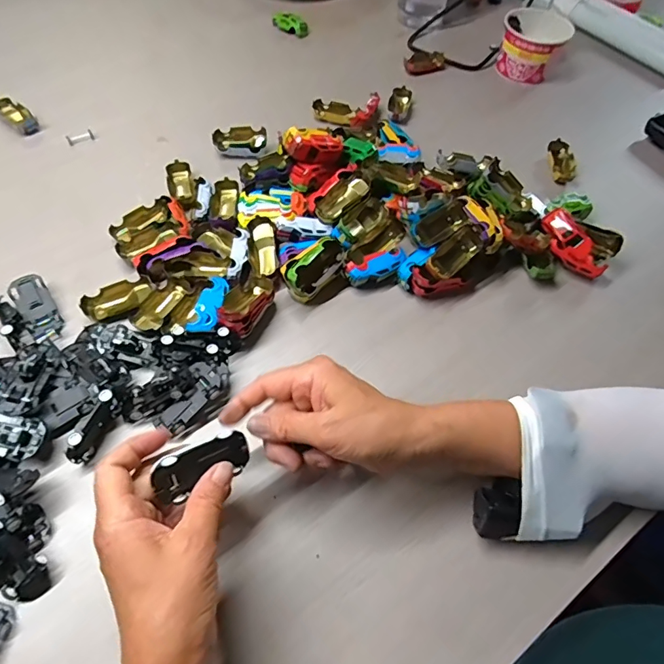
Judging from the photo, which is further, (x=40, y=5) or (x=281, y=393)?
(x=40, y=5)

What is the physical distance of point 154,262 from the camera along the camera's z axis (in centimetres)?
45.2

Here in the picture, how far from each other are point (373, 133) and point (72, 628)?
57.1 cm

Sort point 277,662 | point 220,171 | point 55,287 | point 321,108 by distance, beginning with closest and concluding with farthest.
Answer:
point 277,662, point 55,287, point 220,171, point 321,108

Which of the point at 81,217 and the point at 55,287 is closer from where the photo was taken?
the point at 55,287

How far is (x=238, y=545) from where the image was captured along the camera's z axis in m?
0.343

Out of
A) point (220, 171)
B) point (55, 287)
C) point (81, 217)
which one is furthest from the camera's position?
point (220, 171)

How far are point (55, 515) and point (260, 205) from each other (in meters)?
0.335

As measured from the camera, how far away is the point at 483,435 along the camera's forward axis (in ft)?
1.033

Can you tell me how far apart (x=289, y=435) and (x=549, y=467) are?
17.9 centimetres

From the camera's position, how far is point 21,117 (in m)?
0.583

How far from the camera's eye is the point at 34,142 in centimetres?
57.5

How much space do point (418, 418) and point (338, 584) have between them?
136 mm

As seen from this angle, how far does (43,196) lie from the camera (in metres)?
0.523

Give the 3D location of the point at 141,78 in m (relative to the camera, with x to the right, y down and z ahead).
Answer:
(-0.267, -0.356, 0.655)

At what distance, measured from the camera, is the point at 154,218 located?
20.00 inches

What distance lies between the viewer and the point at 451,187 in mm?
548

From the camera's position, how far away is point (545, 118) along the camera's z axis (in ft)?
2.299

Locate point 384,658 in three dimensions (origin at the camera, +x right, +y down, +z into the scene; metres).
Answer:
(0.035, 0.219, 0.313)

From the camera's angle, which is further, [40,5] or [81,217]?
[40,5]

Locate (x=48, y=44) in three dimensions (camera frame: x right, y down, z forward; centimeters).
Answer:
(-41.8, -42.3, 68.6)

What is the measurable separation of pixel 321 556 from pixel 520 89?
698 mm

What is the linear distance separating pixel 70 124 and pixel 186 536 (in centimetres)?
56.4
